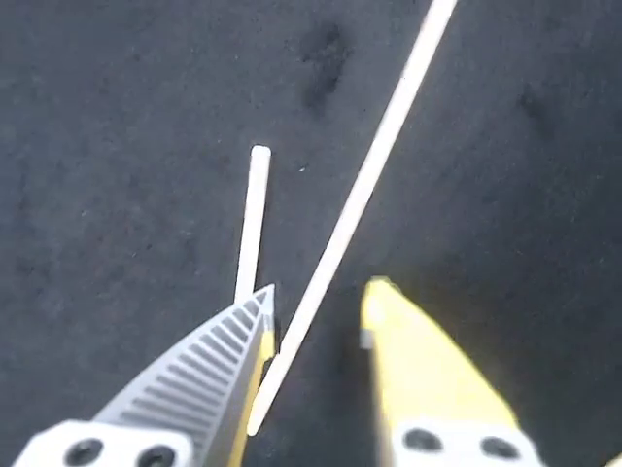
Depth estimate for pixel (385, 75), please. Approximately 15.3 cm.
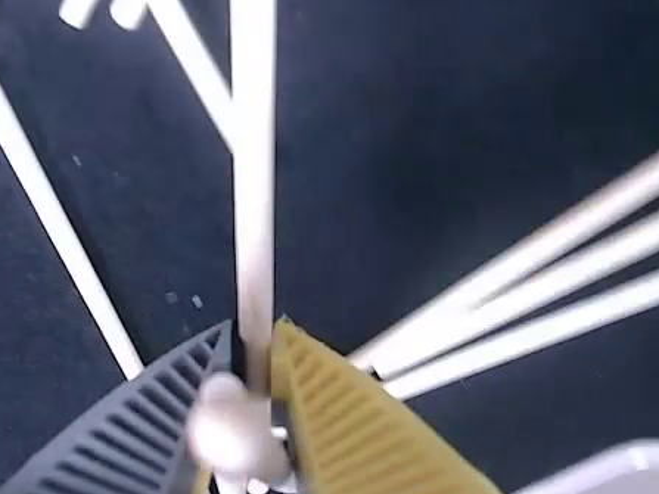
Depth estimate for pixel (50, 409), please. Approximately 20.5 cm.
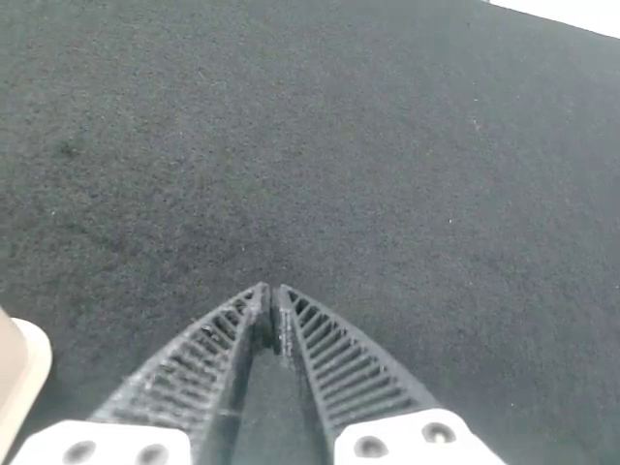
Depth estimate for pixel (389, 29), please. Approximately 32.0 cm.
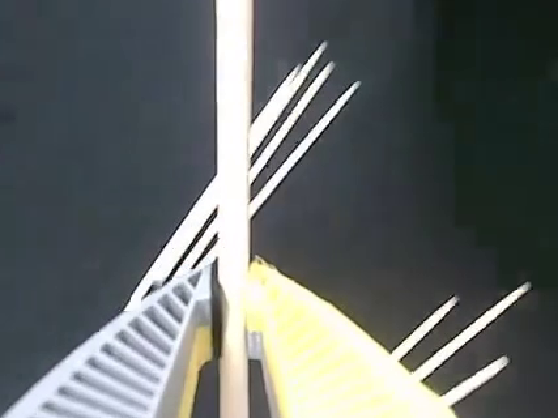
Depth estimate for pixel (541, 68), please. Approximately 47.9 cm.
